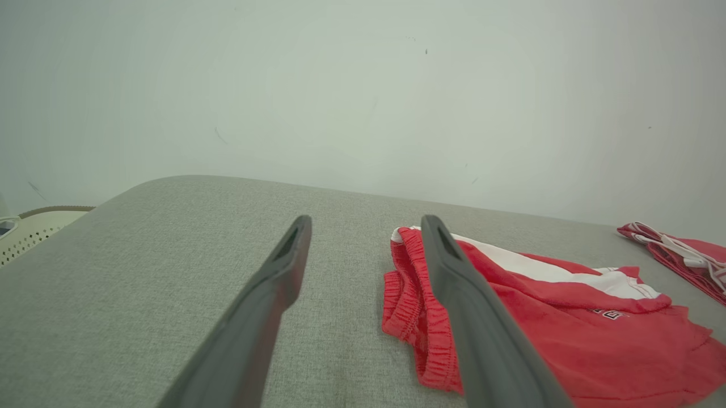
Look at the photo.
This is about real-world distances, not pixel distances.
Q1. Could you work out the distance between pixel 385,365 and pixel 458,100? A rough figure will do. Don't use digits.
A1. Forty-nine centimetres

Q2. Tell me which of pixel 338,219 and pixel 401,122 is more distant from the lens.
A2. Pixel 401,122

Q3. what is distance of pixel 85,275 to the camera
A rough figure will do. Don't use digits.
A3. Twenty-two centimetres

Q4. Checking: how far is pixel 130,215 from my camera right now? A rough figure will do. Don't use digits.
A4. Thirty centimetres

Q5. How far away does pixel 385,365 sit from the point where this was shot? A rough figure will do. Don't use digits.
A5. Eighteen centimetres

